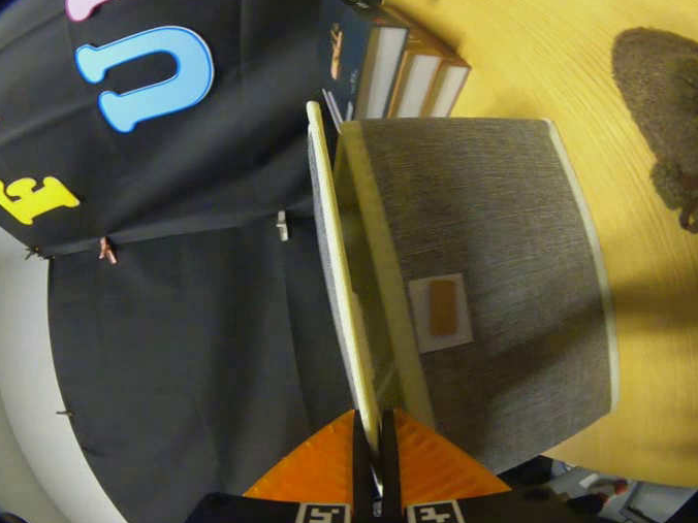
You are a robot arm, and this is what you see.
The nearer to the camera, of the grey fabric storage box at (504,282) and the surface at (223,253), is the grey fabric storage box at (504,282).
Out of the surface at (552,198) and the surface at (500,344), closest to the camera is the surface at (500,344).
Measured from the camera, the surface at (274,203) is 1169 millimetres away.
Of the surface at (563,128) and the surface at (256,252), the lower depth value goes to the surface at (563,128).
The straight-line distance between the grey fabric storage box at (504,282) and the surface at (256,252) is 1058 millimetres.
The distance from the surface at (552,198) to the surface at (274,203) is 1075 millimetres.
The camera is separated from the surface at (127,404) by 848 millimetres.
